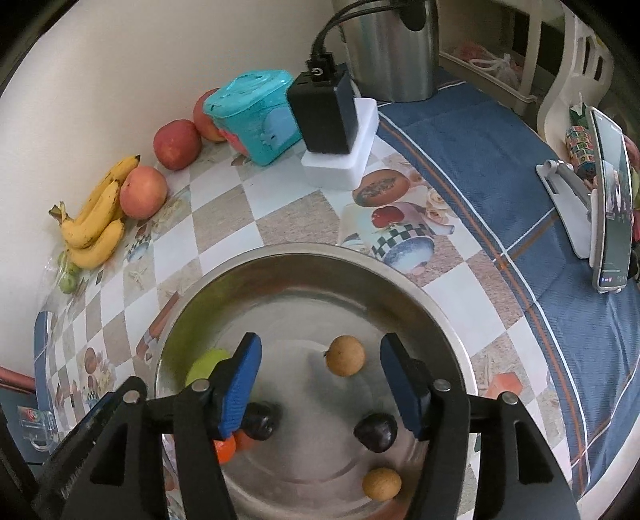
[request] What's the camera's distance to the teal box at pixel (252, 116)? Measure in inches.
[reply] 7.3 inches
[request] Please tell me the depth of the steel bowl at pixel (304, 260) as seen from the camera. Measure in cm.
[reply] 16.4 centimeters
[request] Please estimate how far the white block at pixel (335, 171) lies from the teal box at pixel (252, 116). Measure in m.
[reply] 0.095 meters
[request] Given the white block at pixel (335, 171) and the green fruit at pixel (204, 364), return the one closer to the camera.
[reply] the green fruit
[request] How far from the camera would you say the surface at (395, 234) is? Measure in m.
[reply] 0.185 meters
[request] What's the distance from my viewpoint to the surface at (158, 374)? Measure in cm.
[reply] 16.0 centimeters
